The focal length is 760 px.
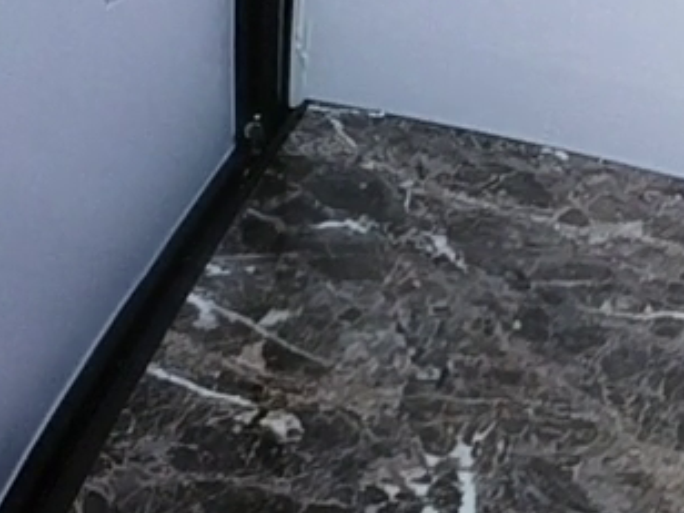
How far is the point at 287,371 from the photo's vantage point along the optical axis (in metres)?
0.300

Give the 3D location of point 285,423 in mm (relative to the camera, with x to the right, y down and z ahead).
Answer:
(-22, 62, 280)

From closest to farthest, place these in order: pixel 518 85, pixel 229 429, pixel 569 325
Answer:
pixel 229 429, pixel 569 325, pixel 518 85

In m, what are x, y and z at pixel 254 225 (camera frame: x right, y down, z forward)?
(-0.043, -0.015, 0.370)

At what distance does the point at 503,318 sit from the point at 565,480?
87 mm

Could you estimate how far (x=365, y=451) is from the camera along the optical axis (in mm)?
271

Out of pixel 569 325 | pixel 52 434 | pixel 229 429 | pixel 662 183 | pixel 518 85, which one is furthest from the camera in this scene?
pixel 518 85

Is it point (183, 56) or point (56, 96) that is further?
point (183, 56)

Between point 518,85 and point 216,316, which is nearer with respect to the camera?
point 216,316

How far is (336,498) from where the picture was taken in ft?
0.837

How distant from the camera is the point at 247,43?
0.471 metres

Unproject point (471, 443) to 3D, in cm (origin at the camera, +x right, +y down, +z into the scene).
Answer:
(4.8, 7.0, 27.5)

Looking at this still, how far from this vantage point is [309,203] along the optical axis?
0.387 metres

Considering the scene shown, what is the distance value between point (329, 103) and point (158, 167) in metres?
0.156

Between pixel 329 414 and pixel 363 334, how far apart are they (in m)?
0.046

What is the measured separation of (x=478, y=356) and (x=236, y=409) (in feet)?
0.335

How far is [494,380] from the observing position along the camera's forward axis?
0.984 feet

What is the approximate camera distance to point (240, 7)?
0.450m

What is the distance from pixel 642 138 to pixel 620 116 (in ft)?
0.070

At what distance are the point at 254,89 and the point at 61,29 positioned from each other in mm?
221

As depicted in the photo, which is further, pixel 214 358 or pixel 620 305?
pixel 620 305

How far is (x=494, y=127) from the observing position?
1.586 feet

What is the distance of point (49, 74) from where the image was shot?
278 millimetres
